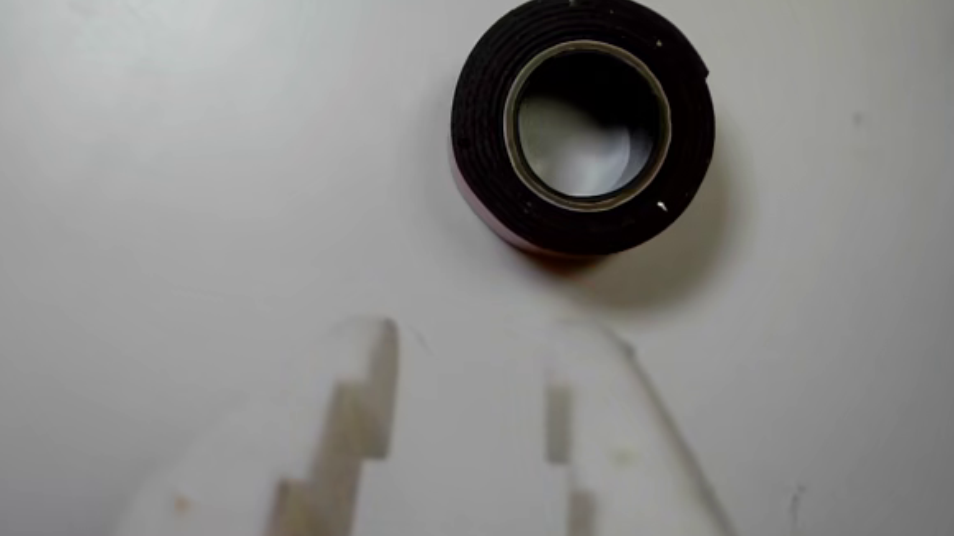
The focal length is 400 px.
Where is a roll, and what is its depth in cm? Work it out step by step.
Location: (482, 137)
Opposite edges: (451, 124), (714, 124)
Size in the image = 714 − 451 = 263 px
Physical size ≈ 10.1 cm
Depth = focal length × physical size ÷ size in the image = 400 × 10.1 ÷ 263 = 15.4 cm
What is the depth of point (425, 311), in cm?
17.3
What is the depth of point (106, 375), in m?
0.166
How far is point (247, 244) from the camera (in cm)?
17.1
